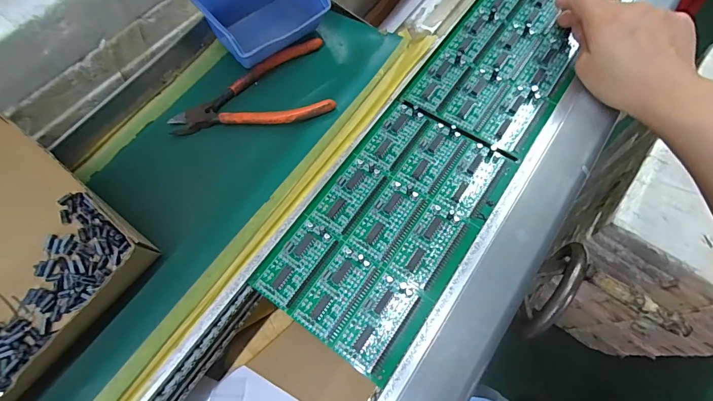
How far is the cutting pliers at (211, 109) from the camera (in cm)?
34.1
